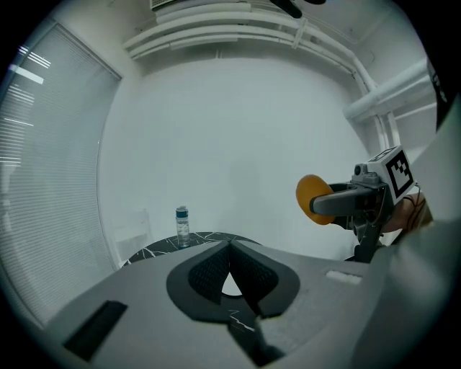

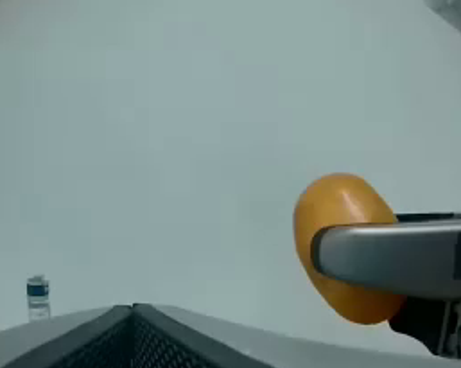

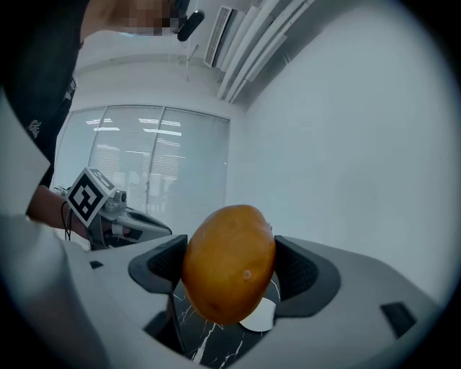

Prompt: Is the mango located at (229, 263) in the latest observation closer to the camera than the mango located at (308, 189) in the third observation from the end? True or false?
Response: True.

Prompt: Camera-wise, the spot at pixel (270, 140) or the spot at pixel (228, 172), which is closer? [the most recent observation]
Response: The spot at pixel (270, 140).

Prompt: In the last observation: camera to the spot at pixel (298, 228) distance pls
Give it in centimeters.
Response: About 71.4 cm.

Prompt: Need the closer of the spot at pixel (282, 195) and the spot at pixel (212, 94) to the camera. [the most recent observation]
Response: The spot at pixel (282, 195).

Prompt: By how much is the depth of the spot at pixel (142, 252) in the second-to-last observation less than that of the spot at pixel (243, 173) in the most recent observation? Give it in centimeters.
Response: 73.5 cm.

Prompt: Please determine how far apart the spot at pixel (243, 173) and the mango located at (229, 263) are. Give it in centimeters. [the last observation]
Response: About 169.5 cm.

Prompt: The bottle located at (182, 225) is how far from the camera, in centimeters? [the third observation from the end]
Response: About 57.7 cm.

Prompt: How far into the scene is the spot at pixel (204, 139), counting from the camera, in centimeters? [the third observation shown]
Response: About 163.1 cm.

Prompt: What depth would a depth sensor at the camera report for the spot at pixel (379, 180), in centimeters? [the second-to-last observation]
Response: About 98.6 cm.

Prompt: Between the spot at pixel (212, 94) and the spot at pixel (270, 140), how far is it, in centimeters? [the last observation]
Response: About 148.7 cm.

